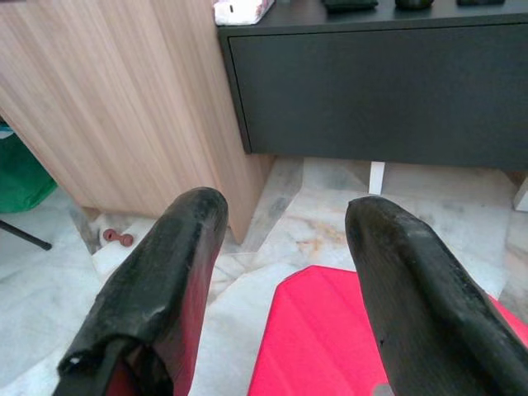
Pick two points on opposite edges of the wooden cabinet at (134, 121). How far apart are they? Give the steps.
Actual size ≈ 59.7 cm
Endpoints: (7, 121), (235, 121)
Apparent size = 235 − 7 = 228 px
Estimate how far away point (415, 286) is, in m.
0.062
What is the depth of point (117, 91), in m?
0.682
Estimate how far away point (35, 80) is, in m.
0.725
